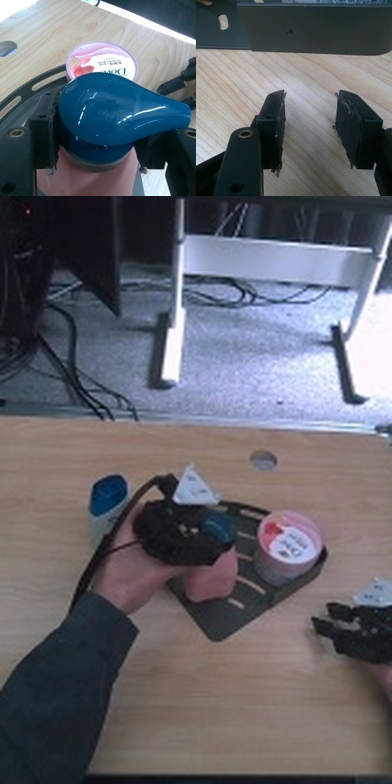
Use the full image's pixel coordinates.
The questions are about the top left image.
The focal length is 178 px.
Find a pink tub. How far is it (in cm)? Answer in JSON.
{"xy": [102, 62], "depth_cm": 24.0}
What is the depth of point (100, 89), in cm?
8.2
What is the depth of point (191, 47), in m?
0.370
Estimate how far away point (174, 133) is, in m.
0.074
